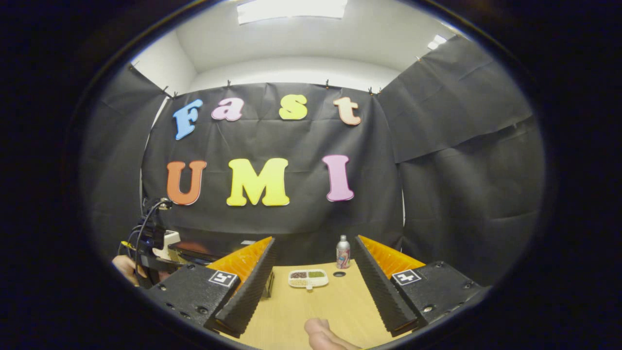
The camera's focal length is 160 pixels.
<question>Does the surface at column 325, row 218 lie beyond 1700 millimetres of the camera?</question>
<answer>No</answer>
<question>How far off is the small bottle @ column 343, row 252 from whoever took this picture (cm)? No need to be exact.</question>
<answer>Approximately 62 centimetres.</answer>
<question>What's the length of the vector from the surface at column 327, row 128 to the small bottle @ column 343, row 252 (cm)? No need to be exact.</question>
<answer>Looks like 83 centimetres.</answer>
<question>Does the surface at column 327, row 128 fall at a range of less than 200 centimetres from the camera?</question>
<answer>Yes</answer>
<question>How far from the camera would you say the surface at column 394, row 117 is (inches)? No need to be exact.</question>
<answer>The depth is 39 inches.</answer>
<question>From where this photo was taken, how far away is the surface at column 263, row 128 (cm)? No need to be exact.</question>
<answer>Its depth is about 90 centimetres.</answer>
